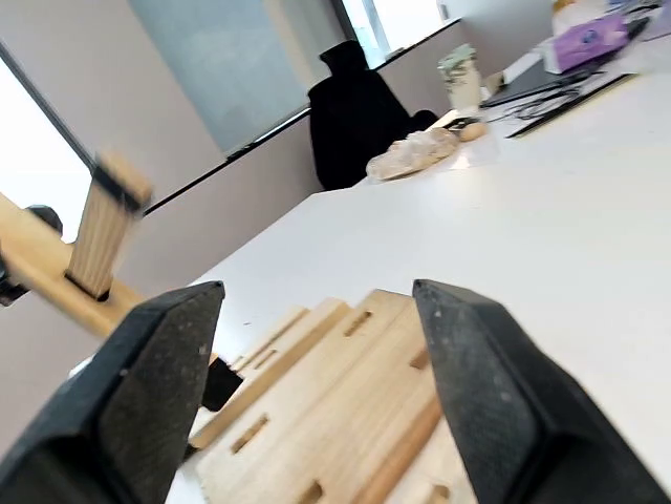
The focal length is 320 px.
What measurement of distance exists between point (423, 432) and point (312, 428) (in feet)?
0.27

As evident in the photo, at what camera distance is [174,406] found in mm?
75

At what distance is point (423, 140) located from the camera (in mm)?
702

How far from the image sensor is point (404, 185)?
0.65 metres

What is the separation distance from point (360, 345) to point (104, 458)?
0.24 metres

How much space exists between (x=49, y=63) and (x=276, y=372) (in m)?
1.56

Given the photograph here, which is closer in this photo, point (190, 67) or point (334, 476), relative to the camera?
point (334, 476)

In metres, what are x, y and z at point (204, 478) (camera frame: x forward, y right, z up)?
(0.252, -0.097, -0.164)

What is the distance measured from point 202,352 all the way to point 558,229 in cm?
35.6

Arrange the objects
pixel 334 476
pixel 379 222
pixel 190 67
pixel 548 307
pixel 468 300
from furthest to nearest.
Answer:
1. pixel 190 67
2. pixel 379 222
3. pixel 548 307
4. pixel 334 476
5. pixel 468 300

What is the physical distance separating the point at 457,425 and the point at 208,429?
30.1 centimetres

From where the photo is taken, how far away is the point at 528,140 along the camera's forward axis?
52.2 centimetres

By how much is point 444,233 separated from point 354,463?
0.31 metres

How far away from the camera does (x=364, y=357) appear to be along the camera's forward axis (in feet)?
0.89

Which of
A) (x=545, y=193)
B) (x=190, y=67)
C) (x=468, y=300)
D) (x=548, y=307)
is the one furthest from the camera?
(x=190, y=67)

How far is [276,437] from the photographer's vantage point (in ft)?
0.82

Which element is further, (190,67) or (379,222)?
(190,67)

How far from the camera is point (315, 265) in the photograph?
547 mm

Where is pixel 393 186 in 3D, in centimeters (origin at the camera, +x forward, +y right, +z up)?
(67.3, 14.0, 17.7)

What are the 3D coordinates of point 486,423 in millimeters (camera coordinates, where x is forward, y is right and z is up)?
(64, 32, -31)

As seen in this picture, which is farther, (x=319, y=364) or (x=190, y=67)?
(x=190, y=67)

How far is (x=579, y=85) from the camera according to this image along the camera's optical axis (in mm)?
602

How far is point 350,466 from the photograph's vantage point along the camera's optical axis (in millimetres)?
201
